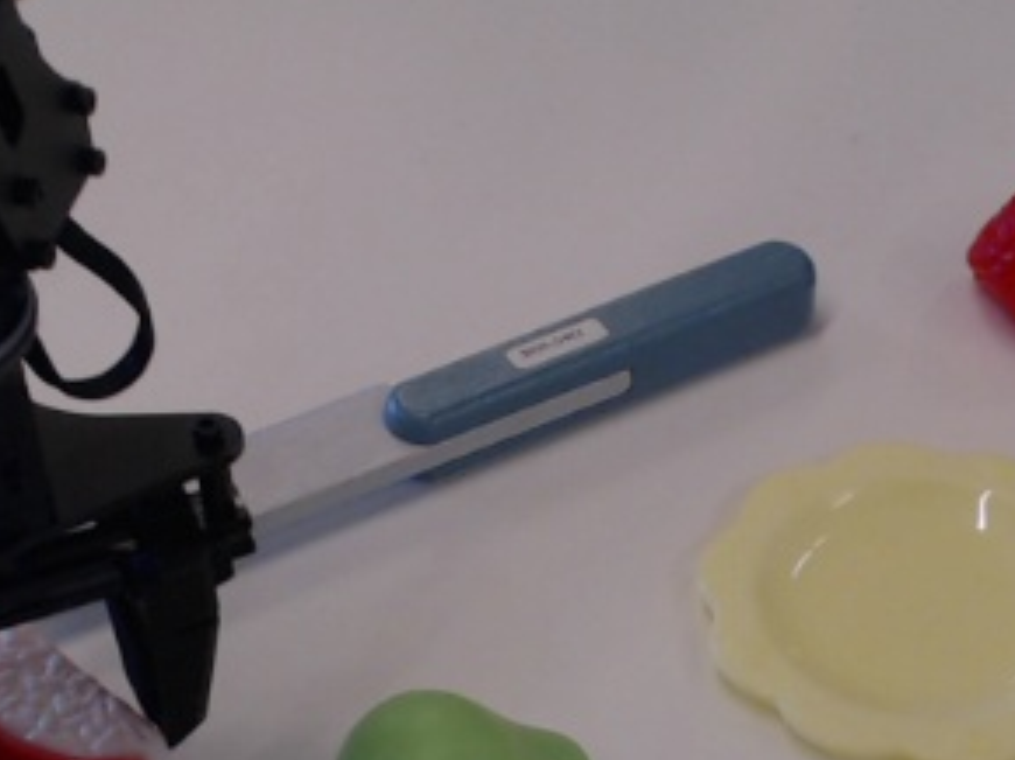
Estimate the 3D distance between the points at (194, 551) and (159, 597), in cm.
1.1
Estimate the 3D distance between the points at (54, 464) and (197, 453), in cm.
2.6
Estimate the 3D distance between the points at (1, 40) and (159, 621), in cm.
12.3
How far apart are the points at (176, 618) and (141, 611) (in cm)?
0.7
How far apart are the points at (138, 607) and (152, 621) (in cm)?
0.5
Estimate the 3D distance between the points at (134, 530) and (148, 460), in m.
0.019
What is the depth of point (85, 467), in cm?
38.7
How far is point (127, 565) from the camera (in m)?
0.397
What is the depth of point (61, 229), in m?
0.345
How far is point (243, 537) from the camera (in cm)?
40.7
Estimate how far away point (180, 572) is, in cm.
39.3
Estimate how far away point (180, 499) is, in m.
0.397
